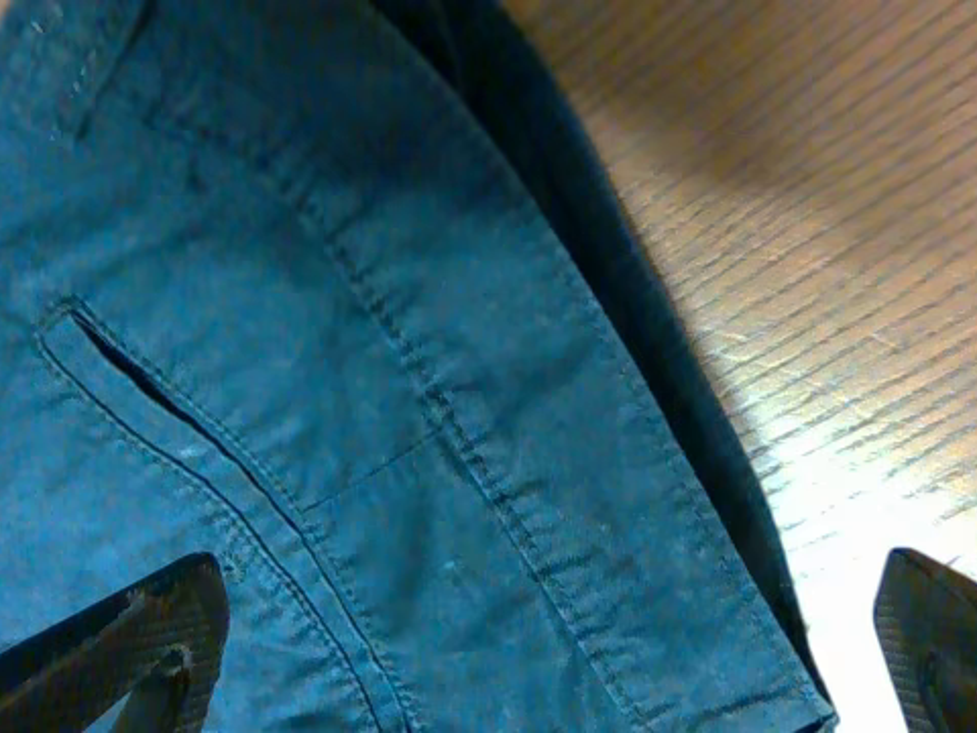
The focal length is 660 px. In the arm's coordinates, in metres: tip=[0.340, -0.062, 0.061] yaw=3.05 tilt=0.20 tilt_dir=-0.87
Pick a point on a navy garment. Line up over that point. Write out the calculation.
Navy garment: at (263, 349)
Spot straight below the gripper: (585, 438)
Gap right in the image ≈ -0.081 m
Gap up in the image ≈ 0.018 m
Image right, in the arm's axes = (cos(yaw), sin(yaw)) = (cos(3.05), sin(3.05)) = (-0.996, 0.091)
Image up, in the arm's axes = (-sin(yaw), cos(yaw)) = (-0.091, -0.996)
Move = gap right × image right + gap up × image up = -0.081 × (-0.996, 0.091) + 0.018 × (-0.091, -0.996) = (0.079, -0.025) m
Goal = tip + move = (0.340, -0.062) + (0.079, -0.025) = (0.419, -0.087) m
Distance to move = √(0.079² + (-0.025)²) = 0.083 m
Lined up already (within 0.02 m)? 0.083 ≥ 0.02, so no
